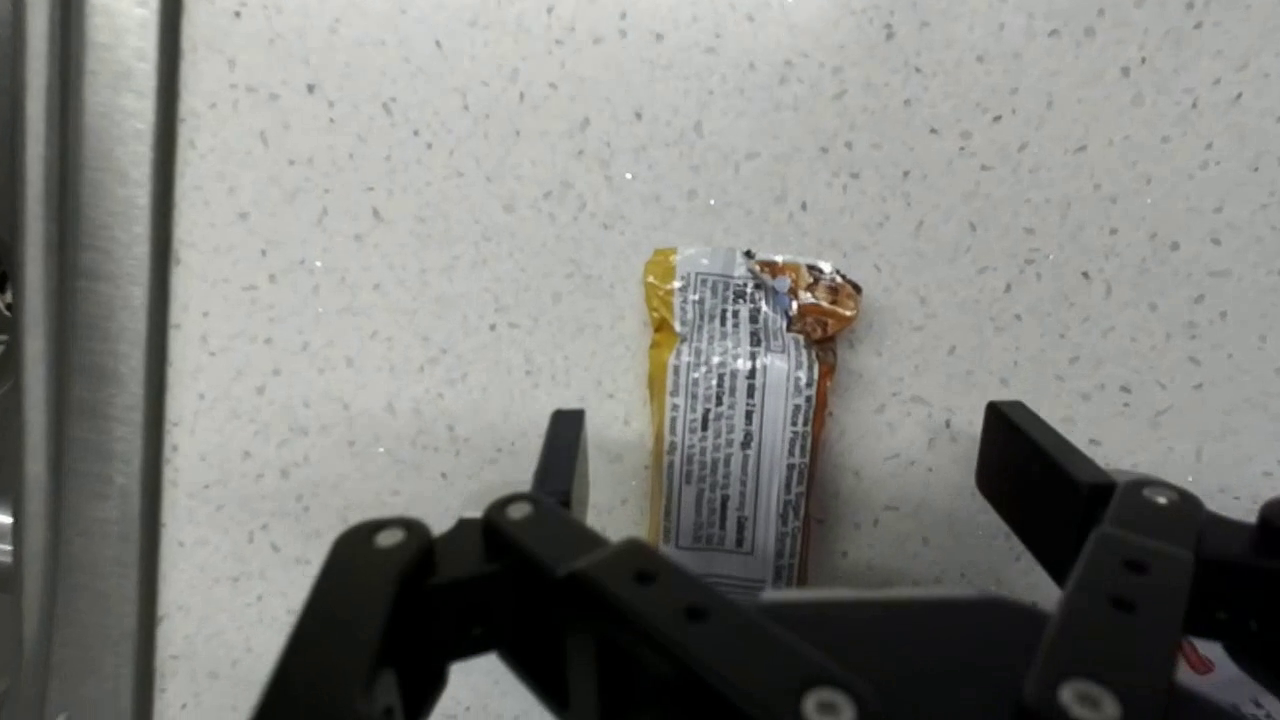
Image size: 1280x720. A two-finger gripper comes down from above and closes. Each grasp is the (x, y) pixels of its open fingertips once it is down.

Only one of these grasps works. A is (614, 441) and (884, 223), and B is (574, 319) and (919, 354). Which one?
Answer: B

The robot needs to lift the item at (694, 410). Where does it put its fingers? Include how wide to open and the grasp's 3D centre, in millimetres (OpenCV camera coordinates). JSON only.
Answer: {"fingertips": [[611, 400], [861, 408]], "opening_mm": 66, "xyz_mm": [23, 14, 192]}

